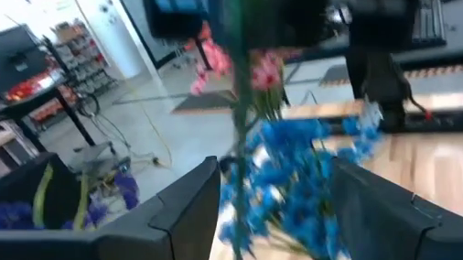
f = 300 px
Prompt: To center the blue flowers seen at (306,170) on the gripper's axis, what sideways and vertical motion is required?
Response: 0.042 m right, 0.083 m down.

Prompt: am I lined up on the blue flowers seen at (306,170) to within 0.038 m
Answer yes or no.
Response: No.

